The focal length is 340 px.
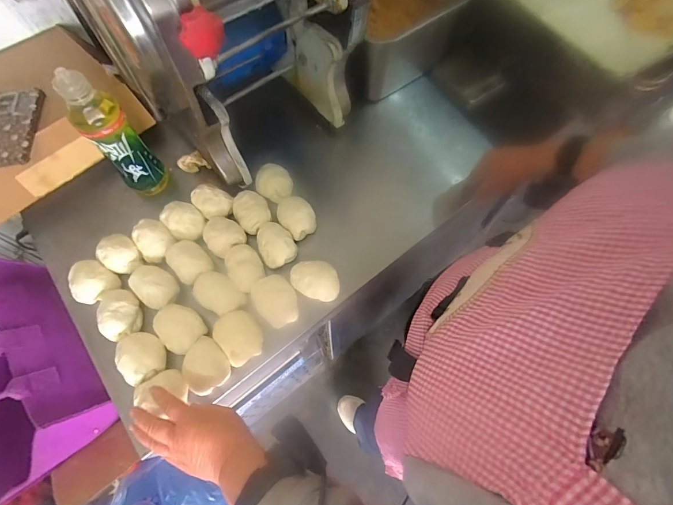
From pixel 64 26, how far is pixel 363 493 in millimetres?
1476

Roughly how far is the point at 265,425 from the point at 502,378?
112.9cm

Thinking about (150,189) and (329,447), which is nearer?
(150,189)

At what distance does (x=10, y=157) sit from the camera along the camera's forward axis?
0.539 meters

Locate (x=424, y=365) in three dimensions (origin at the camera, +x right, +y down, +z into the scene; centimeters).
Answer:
(6.5, 8.3, 24.8)

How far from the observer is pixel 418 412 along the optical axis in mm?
230

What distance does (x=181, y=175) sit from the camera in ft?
2.121

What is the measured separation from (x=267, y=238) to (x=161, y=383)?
0.259 meters

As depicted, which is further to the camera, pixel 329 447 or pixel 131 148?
pixel 329 447

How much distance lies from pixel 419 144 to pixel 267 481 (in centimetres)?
69.4

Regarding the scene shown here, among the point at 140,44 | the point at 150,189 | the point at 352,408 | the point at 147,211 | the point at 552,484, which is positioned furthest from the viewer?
the point at 352,408

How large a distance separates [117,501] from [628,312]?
988 millimetres

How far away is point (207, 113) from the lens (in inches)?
18.83

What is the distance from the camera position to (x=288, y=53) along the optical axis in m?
0.629

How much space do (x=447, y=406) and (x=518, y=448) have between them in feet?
0.162

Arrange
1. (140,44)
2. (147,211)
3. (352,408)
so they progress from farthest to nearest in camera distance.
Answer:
(352,408), (147,211), (140,44)

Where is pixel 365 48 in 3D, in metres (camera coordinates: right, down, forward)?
(0.056, -0.402, 0.671)

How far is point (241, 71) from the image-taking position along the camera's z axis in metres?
0.589

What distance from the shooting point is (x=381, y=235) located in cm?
74.9

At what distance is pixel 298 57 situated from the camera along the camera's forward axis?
0.624 m

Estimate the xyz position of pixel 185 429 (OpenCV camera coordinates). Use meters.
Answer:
(-0.173, 0.202, 0.384)

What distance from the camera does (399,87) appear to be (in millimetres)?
760

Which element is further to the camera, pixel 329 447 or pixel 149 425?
pixel 329 447
